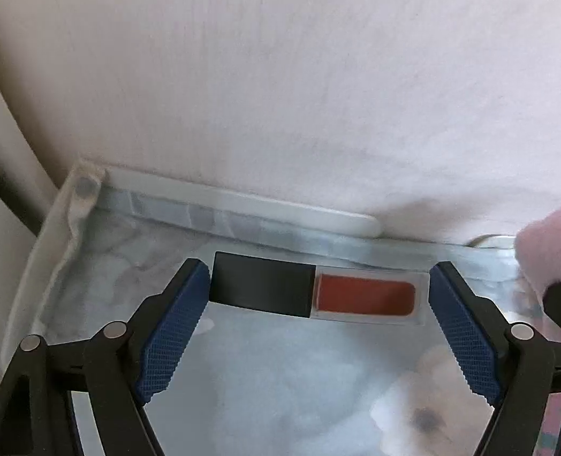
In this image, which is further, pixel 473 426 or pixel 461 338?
pixel 473 426

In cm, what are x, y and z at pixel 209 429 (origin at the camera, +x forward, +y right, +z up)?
(21.8, -5.9, -15.8)

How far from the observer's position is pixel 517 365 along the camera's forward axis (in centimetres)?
5.8

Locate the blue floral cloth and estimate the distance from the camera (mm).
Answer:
(298,428), 225 mm

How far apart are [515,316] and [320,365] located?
8.20 inches

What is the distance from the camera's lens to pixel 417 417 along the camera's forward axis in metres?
0.231

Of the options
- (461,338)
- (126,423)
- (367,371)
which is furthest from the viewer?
(367,371)

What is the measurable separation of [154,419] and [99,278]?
0.433 ft

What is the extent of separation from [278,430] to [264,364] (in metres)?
0.057

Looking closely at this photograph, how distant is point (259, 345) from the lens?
0.850 feet

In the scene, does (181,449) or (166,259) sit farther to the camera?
(166,259)

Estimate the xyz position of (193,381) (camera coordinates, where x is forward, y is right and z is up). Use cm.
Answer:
(23.6, -7.2, -12.3)

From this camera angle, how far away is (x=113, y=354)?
0.073 m

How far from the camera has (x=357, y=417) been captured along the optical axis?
232 mm

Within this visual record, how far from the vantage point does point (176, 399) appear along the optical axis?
0.226 m

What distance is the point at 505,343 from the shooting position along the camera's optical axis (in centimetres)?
6.7

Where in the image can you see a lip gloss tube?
(317, 292)

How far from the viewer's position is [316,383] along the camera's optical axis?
24.6 centimetres

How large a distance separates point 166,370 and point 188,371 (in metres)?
0.177
